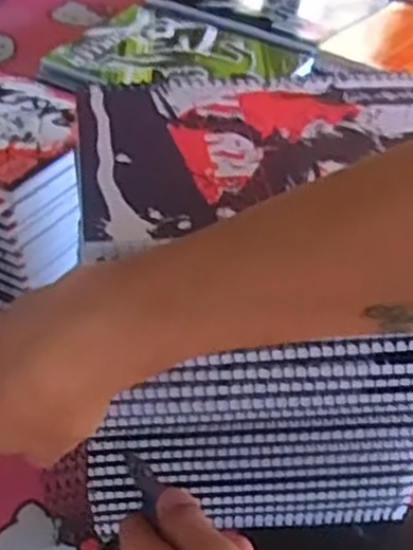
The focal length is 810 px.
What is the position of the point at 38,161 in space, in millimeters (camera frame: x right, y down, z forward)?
(-129, -86, 632)

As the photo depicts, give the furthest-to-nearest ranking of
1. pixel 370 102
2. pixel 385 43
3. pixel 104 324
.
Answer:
pixel 385 43
pixel 370 102
pixel 104 324

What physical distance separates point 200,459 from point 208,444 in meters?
0.014

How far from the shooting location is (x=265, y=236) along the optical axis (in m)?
0.290

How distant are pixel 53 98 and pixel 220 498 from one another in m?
0.388

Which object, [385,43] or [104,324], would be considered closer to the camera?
[104,324]

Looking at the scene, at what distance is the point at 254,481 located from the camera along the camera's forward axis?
1.580 ft

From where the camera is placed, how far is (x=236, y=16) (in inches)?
33.81

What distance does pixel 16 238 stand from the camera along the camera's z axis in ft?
2.017

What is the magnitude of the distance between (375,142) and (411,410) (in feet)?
0.473

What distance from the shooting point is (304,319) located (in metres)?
0.297

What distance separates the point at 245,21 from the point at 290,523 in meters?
0.524

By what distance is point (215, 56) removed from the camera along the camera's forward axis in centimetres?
79.3

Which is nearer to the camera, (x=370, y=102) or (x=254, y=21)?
(x=370, y=102)

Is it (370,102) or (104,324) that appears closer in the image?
(104,324)

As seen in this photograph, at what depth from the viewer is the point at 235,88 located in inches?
18.92

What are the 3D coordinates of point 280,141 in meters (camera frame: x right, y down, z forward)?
(0.037, -0.068, 0.440)

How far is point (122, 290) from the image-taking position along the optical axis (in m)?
0.306

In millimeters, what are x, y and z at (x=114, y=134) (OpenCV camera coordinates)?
(-48, -72, 434)

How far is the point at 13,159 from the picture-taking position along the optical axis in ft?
2.069

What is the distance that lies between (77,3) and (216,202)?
0.859 meters

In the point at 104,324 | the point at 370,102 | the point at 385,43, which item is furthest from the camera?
the point at 385,43

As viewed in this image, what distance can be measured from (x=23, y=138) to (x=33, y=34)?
0.493 m
